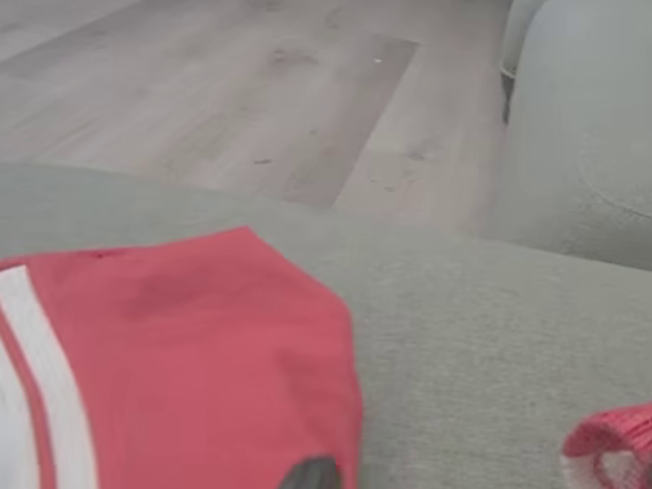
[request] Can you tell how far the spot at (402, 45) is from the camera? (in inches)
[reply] 92.6 in
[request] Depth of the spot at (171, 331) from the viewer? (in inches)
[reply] 9.4 in
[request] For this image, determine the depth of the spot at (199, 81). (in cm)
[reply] 183.5 cm
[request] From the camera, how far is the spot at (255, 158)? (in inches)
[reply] 58.8 in
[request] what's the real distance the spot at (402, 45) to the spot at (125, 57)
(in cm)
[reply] 78.6 cm
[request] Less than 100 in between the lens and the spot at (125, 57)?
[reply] Yep
